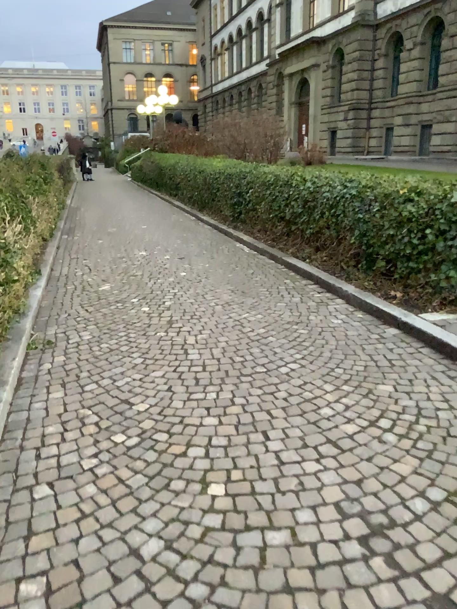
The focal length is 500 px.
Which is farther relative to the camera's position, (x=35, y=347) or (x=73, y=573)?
(x=35, y=347)

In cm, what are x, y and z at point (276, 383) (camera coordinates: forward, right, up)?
(329, 32, -56)

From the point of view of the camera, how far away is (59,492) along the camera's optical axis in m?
2.25

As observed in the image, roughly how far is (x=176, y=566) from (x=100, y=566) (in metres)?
0.28

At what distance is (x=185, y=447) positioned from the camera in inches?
102

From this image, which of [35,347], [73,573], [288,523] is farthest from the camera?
[35,347]

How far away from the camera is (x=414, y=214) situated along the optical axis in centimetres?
464

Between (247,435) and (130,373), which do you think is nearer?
(247,435)

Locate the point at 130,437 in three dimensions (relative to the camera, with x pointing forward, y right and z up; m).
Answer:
(2.69, -0.52, -0.75)

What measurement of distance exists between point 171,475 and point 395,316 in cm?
273

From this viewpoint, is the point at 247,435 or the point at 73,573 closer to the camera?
the point at 73,573

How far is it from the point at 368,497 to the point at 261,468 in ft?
1.64

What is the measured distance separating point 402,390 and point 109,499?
1.90 m

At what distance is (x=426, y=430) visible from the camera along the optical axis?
8.82ft

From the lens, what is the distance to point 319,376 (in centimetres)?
338

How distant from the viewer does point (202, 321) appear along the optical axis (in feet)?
14.5

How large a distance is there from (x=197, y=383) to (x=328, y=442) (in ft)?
3.37

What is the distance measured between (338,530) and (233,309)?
9.35ft

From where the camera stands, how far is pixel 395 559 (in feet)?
6.09

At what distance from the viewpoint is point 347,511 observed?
2100 millimetres

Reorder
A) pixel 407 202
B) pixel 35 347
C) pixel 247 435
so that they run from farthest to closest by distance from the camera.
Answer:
pixel 407 202 > pixel 35 347 > pixel 247 435

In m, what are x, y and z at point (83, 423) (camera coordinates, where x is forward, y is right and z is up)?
(2.84, -0.82, -0.71)

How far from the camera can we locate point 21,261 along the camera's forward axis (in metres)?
4.93
